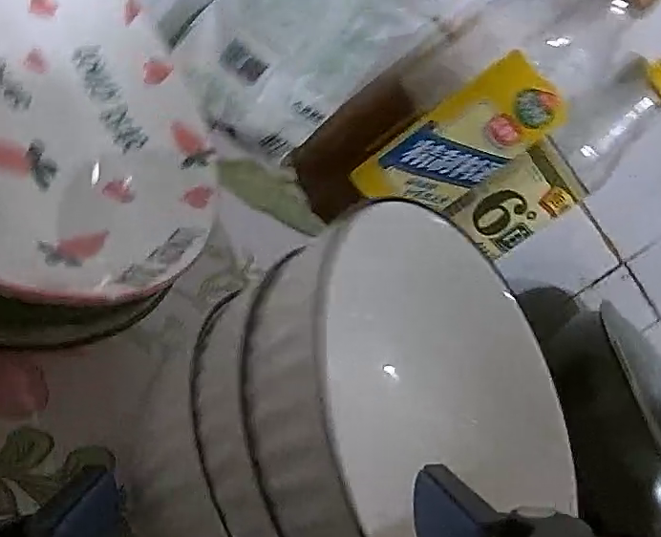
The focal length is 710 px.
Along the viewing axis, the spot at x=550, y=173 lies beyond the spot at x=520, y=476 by 27 cm.
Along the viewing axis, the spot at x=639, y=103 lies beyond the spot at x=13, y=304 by 31 cm.
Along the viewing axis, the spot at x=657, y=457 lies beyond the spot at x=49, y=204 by 25 cm.
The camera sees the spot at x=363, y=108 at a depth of 45 cm.
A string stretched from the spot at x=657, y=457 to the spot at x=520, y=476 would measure 32 cm.
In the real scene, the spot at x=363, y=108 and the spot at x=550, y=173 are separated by 13 cm, point to point.
